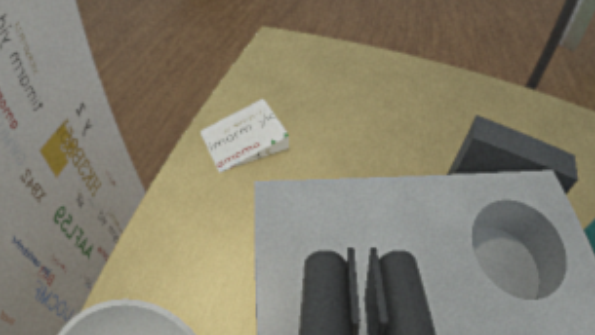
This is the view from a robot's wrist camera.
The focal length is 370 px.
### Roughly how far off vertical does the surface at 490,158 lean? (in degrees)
Roughly 0 degrees.

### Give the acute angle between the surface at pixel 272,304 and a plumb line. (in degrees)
Roughly 90 degrees.

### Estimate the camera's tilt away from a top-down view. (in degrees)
Roughly 40 degrees.

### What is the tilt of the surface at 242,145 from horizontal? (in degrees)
Roughly 13 degrees.

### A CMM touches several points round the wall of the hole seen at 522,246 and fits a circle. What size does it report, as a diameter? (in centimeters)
Roughly 5 cm.

